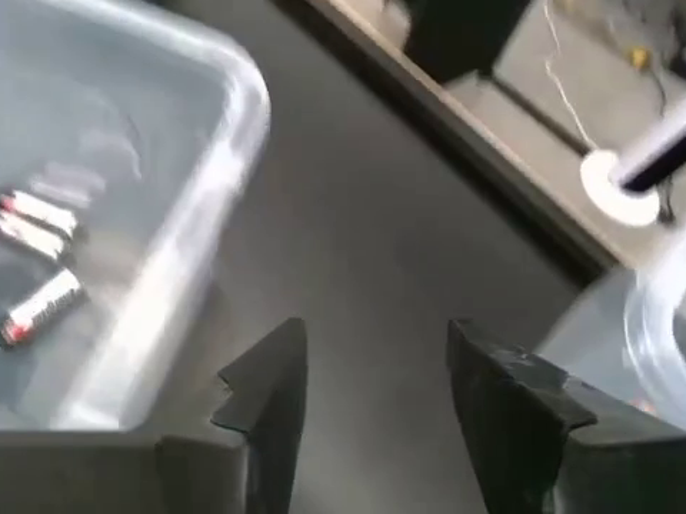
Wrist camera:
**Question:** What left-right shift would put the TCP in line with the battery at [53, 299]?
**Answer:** 16.7 cm left

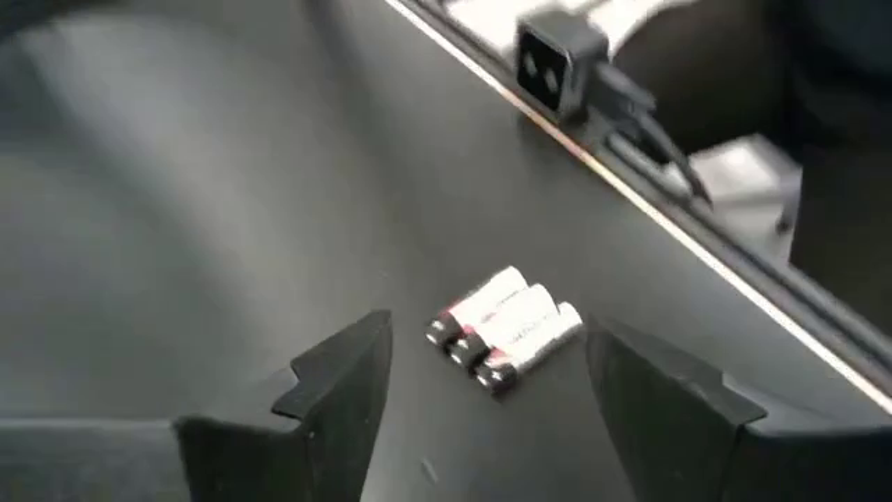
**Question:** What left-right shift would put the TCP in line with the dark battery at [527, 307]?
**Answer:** 2.7 cm right

